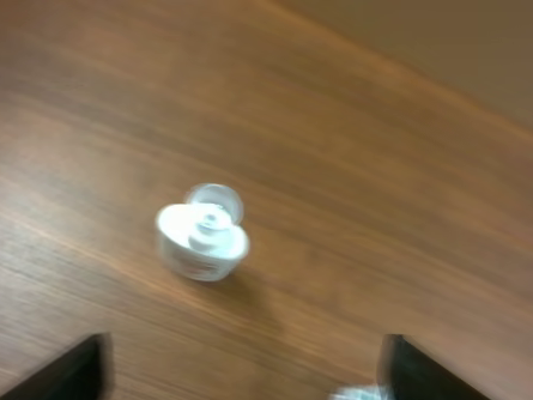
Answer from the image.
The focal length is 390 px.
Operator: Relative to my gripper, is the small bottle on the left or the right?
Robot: left
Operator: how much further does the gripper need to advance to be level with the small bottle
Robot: approx. 14.6 centimetres
